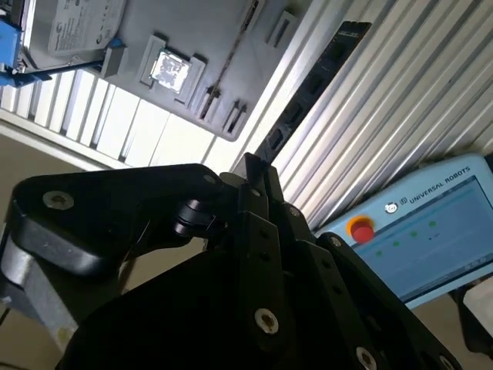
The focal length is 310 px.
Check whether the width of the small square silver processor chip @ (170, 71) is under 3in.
Yes.

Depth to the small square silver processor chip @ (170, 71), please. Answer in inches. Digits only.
13

